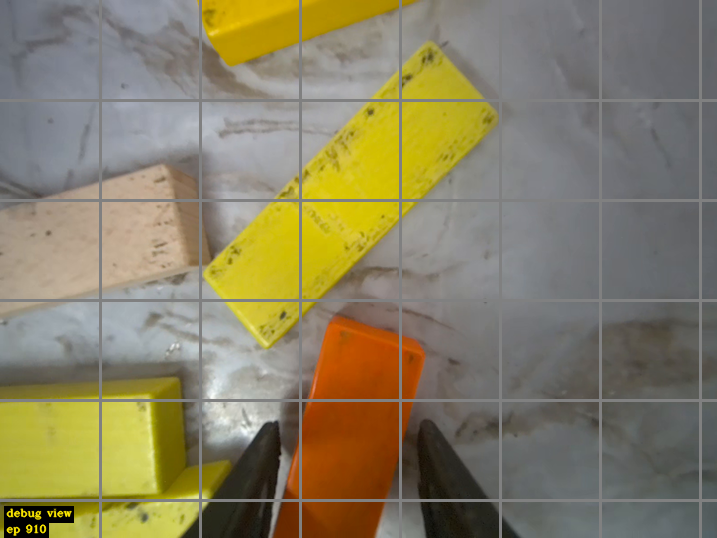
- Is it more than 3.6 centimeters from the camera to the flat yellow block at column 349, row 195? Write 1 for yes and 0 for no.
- 1
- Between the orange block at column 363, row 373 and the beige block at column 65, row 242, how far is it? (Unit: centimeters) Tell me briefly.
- Straight line: 9.6 centimeters.
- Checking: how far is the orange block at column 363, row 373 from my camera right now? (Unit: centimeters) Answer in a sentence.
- The orange block at column 363, row 373 sits about 8.4 centimeters away.
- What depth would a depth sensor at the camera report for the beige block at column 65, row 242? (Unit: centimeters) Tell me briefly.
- Around 8.7 centimeters.
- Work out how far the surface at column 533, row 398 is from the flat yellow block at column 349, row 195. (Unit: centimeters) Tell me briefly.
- Close to 8.2 centimeters.
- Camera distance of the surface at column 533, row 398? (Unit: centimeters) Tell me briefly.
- The depth is 9.7 centimeters.
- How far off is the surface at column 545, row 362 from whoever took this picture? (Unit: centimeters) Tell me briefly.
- It's roughly 9.7 centimeters from the lens.
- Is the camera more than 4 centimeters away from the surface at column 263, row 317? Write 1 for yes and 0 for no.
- 1
